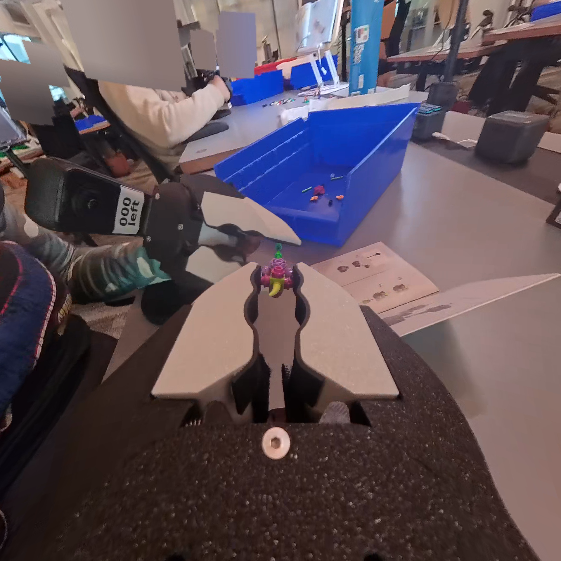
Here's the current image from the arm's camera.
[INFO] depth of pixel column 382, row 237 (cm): 32.0
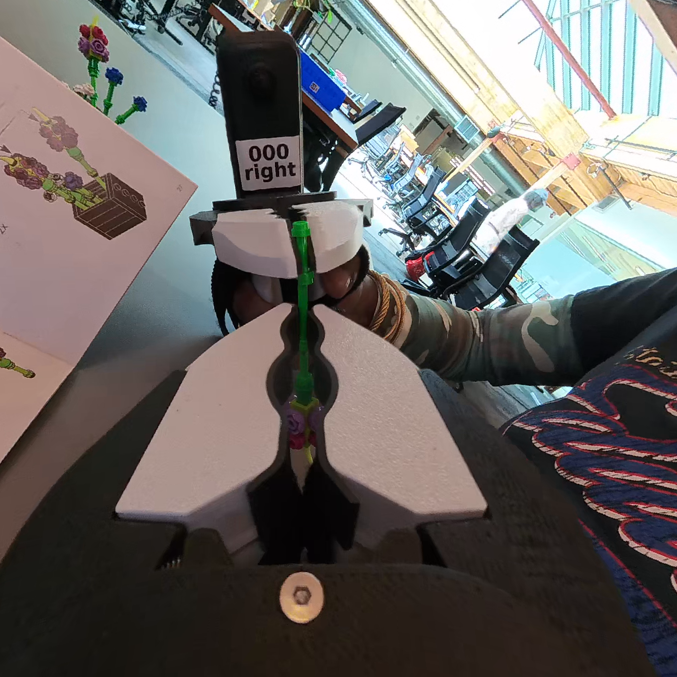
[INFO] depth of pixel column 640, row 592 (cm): 20.5
